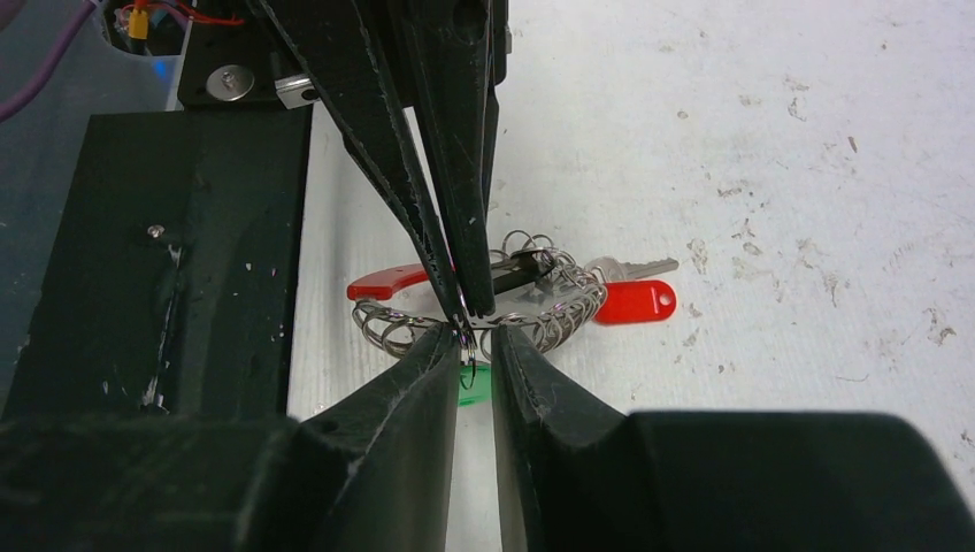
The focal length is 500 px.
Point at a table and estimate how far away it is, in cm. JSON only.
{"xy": [805, 171], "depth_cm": 30.8}
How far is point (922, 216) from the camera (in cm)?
29.8
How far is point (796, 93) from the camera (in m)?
0.333
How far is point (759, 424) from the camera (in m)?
0.034
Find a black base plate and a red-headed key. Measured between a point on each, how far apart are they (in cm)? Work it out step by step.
Black base plate: at (161, 289), depth ≈ 26.7 cm
Red-headed key: at (631, 301), depth ≈ 27.0 cm
Difference in the image plane ≈ 25.4 cm
Depth difference = 27.0 - 26.7 = 0.3 cm
Distance = sqrt(difference in the image plane^2 + depth difference^2) = sqrt(25.4^2 + 0.3^2) = 25.4 cm
